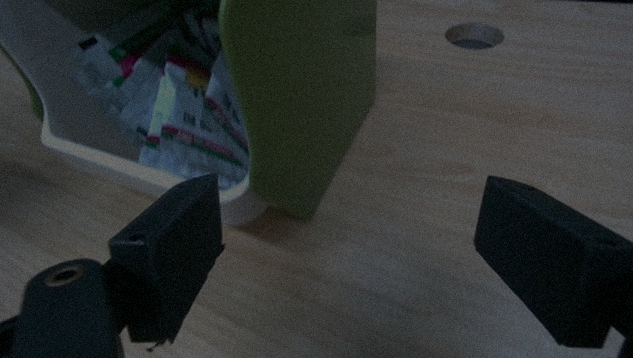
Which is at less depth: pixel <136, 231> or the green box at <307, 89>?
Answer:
Pixel <136, 231>.
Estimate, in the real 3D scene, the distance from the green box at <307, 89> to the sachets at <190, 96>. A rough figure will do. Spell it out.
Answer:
Sixty-seven millimetres.
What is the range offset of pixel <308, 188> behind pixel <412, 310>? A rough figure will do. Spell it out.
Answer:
Thirty millimetres.
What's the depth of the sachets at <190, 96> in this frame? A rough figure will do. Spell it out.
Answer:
One hundred seventy-four millimetres.
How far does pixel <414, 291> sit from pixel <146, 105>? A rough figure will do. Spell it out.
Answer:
One hundred seventy-six millimetres.
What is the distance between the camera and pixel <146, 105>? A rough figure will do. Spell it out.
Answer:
One hundred eighty-five millimetres.
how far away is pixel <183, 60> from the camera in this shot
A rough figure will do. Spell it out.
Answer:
One hundred eighty-two millimetres.
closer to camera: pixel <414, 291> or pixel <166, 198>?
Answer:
Pixel <166, 198>.
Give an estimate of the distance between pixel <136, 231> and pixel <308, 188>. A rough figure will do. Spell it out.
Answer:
One hundred twenty millimetres.
